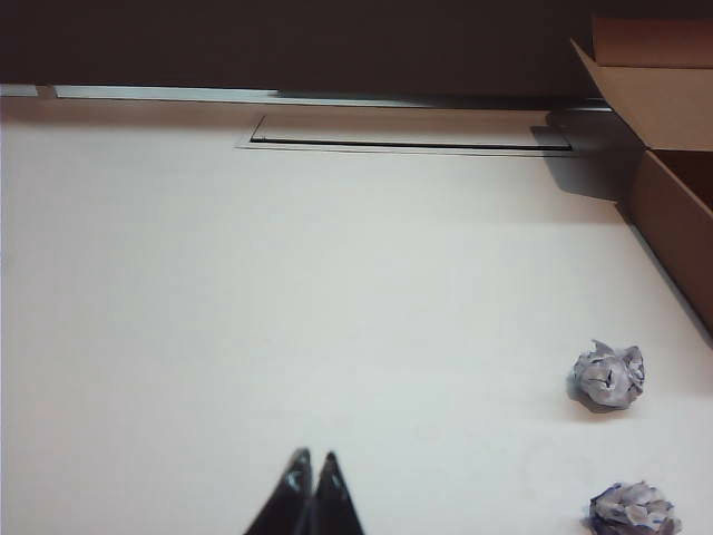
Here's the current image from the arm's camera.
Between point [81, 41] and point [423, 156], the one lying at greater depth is point [81, 41].
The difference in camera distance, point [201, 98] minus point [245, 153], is 13.3 centimeters.
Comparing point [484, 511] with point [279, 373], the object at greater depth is point [279, 373].
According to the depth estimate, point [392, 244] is 42.1 centimeters from the camera.
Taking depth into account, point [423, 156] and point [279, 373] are 34.4 centimeters apart.
